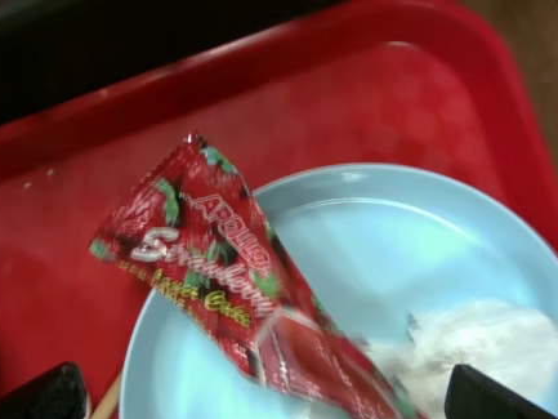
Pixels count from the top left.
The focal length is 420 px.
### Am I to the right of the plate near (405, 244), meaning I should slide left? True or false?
False

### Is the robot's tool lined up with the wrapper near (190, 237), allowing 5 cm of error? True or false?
True

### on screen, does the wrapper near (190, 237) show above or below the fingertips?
Above

